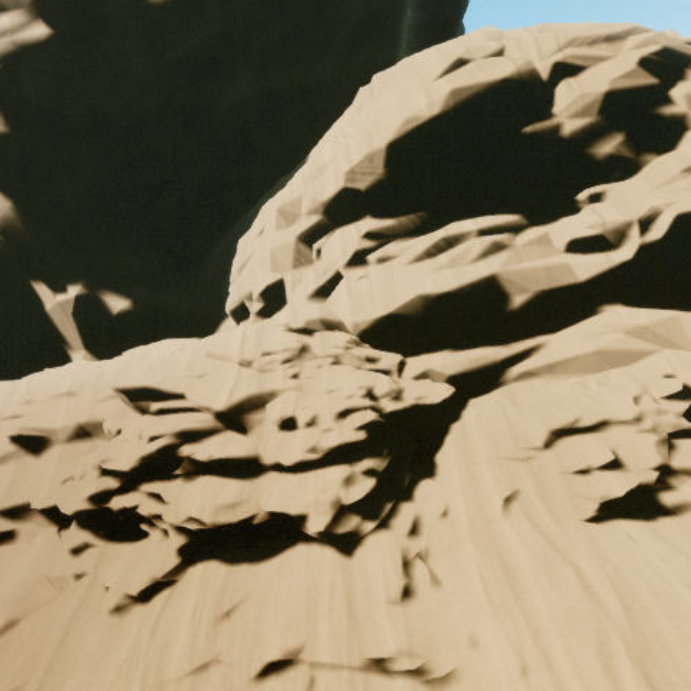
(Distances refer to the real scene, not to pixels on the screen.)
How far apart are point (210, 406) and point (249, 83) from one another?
22927 millimetres

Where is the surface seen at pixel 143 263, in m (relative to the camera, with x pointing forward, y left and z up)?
(23.95, 10.42, 4.28)

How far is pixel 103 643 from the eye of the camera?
8.44m

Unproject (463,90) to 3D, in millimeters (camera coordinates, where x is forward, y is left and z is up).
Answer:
(13960, -3687, 7945)

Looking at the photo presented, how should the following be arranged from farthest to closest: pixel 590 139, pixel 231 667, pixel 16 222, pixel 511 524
1. pixel 16 222
2. pixel 590 139
3. pixel 511 524
4. pixel 231 667

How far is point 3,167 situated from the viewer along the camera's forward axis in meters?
22.3

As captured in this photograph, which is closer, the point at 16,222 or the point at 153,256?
the point at 16,222

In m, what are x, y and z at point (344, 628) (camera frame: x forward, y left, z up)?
(7.71, 0.00, -4.72)

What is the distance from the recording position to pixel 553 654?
7160mm

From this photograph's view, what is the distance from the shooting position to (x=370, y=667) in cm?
731

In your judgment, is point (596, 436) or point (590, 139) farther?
point (590, 139)

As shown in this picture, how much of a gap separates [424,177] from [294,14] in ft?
60.1

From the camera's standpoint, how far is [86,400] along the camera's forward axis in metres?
12.7

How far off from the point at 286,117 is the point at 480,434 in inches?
959

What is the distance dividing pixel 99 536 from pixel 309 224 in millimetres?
10736

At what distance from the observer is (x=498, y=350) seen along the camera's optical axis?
1251 centimetres

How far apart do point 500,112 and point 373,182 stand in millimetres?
4649

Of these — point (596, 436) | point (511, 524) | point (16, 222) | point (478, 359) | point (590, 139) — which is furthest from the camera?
point (16, 222)

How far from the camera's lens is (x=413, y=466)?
11089mm

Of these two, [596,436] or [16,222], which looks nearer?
[596,436]

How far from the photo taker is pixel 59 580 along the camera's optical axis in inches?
406

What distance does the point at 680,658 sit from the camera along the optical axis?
21.6 ft

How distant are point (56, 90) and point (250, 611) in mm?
26711
